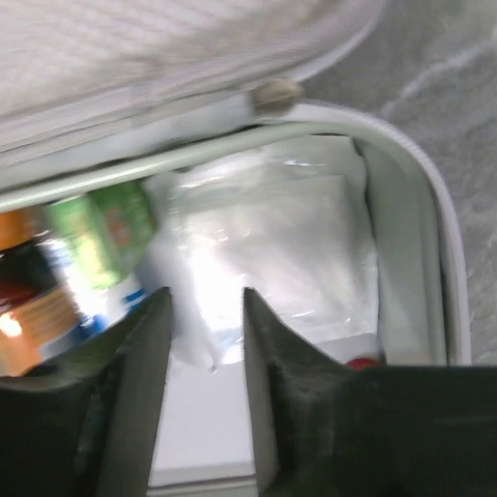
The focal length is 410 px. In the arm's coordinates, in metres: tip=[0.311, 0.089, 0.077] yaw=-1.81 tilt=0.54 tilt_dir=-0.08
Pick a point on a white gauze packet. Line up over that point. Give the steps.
White gauze packet: at (281, 233)
Going straight down, the gripper lands at: (223, 245)
Gap right in the picture: about 0.028 m
Gap up in the picture: about 0.007 m
Picture right, in the arm's axes = (cos(yaw), sin(yaw)) = (cos(-1.81), sin(-1.81)) = (-0.237, -0.972)
Picture up, in the arm's axes = (-sin(yaw), cos(yaw)) = (0.972, -0.237)
Move = gap right * picture right + gap up * picture up = 0.028 * (-0.237, -0.972) + 0.007 * (0.972, -0.237) = (0.000, -0.029) m
Goal = tip + move = (0.311, 0.089) + (0.000, -0.029) = (0.311, 0.060) m
Distance to move = sqrt(0.000^2 + (-0.029)^2) = 0.029 m
Already lined up (within 0.02 m)? 0.029 >= 0.02, so no
